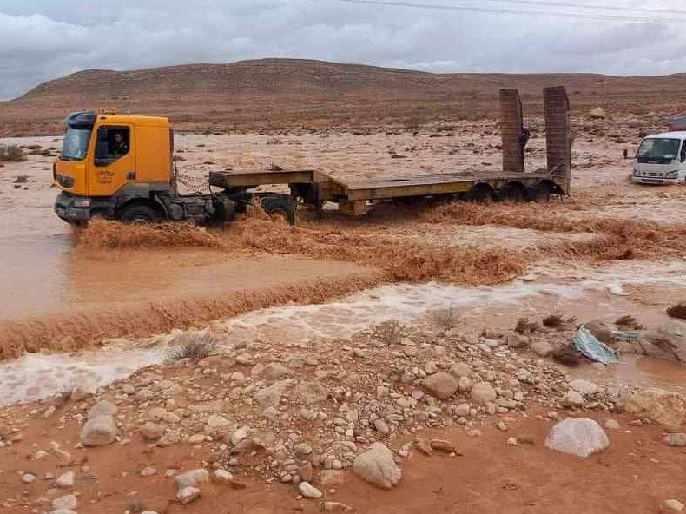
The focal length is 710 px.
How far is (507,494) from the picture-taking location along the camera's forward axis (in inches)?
217

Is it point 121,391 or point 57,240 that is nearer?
point 121,391

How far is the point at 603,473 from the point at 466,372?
1851 mm

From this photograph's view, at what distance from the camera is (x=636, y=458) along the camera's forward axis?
614 cm

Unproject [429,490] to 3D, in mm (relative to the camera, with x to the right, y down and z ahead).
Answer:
(661, 1800, 5525)

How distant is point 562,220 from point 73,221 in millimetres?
11528

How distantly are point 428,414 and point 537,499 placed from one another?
4.84 feet

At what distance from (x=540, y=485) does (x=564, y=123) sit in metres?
17.7

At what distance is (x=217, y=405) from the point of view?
261 inches

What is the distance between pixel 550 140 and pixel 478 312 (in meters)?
12.2

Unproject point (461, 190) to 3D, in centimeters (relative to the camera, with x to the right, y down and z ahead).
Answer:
(310, -175, 1906)

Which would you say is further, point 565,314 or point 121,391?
point 565,314

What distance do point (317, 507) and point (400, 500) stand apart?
64 centimetres

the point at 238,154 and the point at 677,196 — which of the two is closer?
the point at 677,196

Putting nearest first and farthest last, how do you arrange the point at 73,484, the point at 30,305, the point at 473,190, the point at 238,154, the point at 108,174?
the point at 73,484 → the point at 30,305 → the point at 108,174 → the point at 473,190 → the point at 238,154

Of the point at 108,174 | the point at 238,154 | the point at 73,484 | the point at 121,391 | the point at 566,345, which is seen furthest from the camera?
the point at 238,154

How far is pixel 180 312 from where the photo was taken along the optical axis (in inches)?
421

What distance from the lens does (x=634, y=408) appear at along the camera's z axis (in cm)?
696

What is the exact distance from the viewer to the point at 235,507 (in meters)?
5.15

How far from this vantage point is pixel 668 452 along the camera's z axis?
6.27m

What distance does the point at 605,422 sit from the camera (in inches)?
268

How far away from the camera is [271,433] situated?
6035 millimetres

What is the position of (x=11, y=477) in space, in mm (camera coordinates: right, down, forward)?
(-2604, 1731, 5438)
